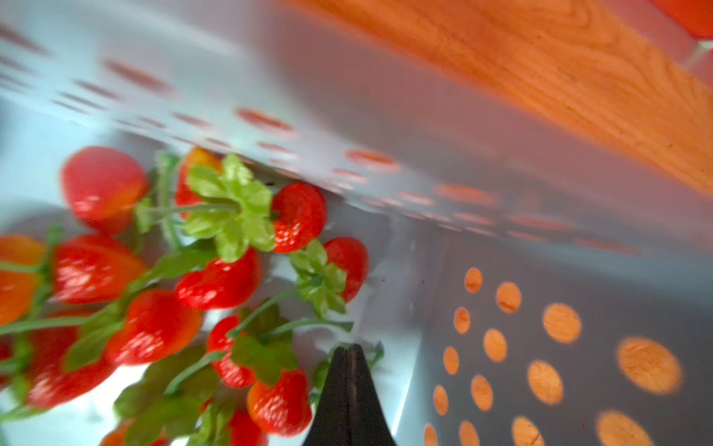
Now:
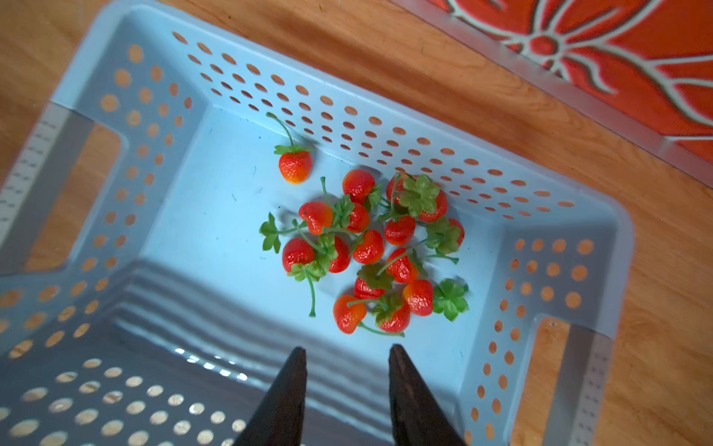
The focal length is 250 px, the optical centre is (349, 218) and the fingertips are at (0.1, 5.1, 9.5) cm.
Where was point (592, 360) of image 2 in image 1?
out of view
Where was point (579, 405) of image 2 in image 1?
out of view
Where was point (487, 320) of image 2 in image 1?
[412, 421]
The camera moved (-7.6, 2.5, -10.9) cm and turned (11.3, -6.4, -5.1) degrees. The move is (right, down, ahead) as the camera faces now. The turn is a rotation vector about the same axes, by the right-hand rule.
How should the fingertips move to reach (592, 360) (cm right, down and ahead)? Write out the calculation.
In image 1: out of view, so can't triangulate
Depth by eye ≈ 12.1 cm
Right of the camera ≈ 11.8 cm
Down from the camera ≈ 6.4 cm
From the fingertips = (right, down, depth) − fingertips = (11.8, 6.4, 12.1) − (0.1, 5.1, 9.5) = (11.7, 1.3, 2.6) cm
Between the fingers? no
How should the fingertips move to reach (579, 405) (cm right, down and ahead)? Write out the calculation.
In image 1: out of view, so can't triangulate
Depth by eye ≈ 11.9 cm
Right of the camera ≈ 11.0 cm
Down from the camera ≈ 8.3 cm
From the fingertips = (right, down, depth) − fingertips = (11.0, 8.3, 11.9) − (0.1, 5.1, 9.5) = (10.9, 3.2, 2.4) cm
Between the fingers? no
